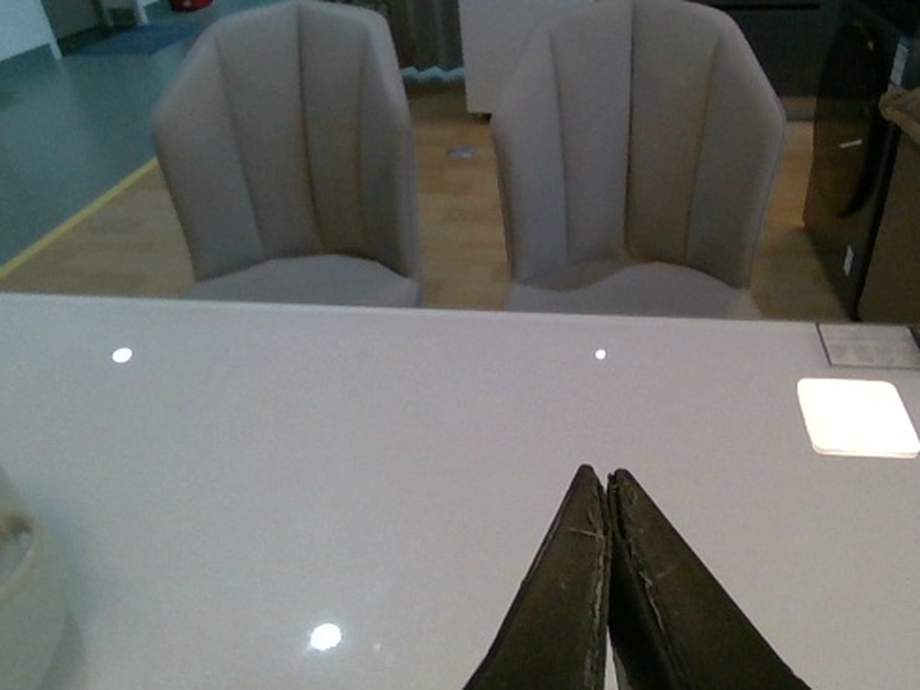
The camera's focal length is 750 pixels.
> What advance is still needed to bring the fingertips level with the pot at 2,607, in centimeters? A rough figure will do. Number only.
17
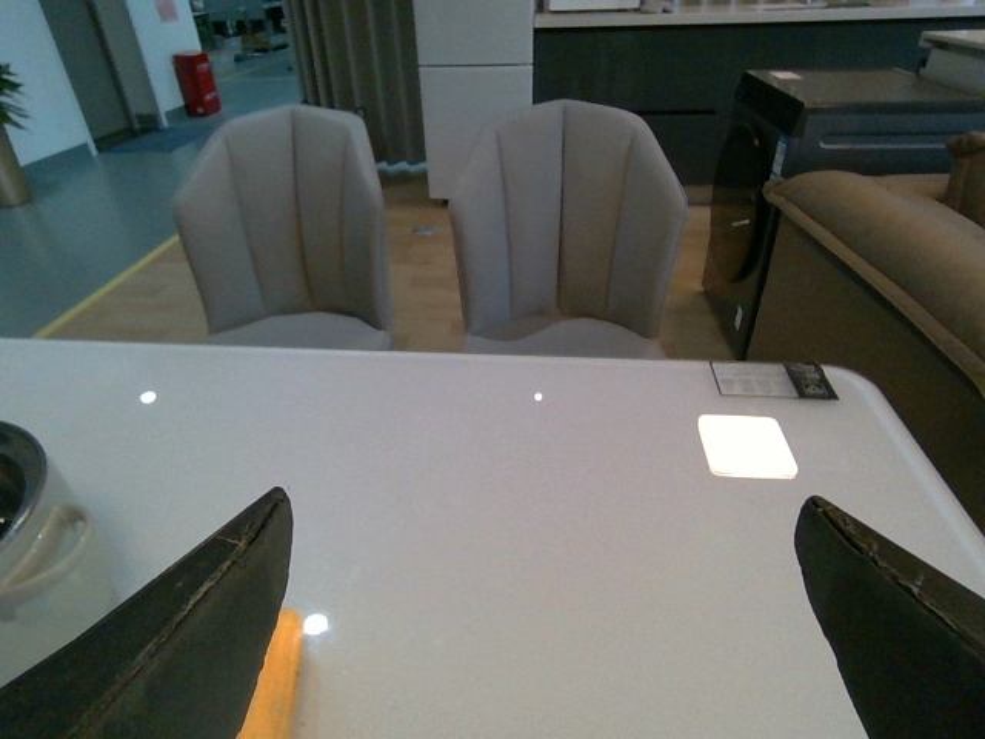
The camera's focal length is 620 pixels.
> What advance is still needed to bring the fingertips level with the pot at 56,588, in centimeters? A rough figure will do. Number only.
18
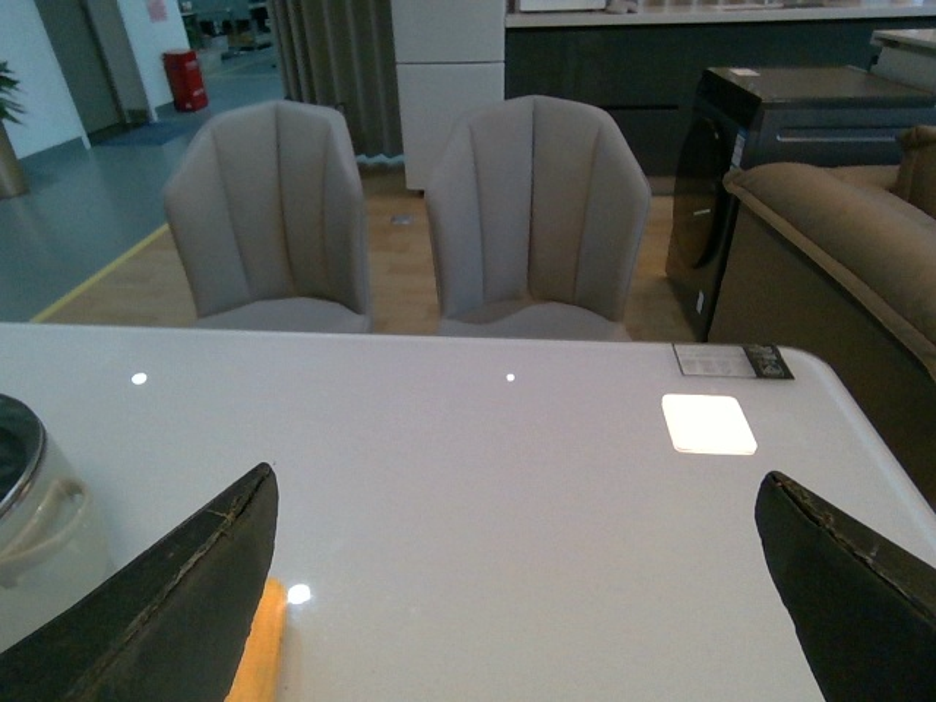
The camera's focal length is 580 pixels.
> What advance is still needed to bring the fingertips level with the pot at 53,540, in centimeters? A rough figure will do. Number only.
19
